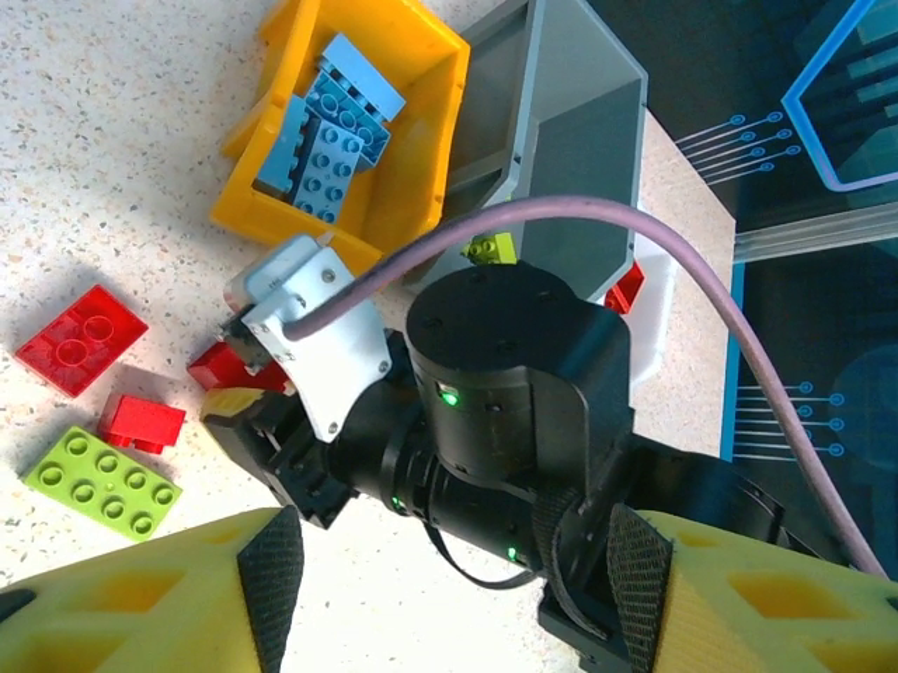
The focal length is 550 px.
Q: Suppose the robot is aiming for the lime green lego at (86, 476) but is positioned above the light blue lego at (341, 56) by mistake. To fix this, should it move right or left?
A: left
Q: A cursor meant for the lime green lego at (86, 476) was placed on the light blue lego at (341, 56) by mistake. Which direction, as seen in this photo, corrects it: right or left?
A: left
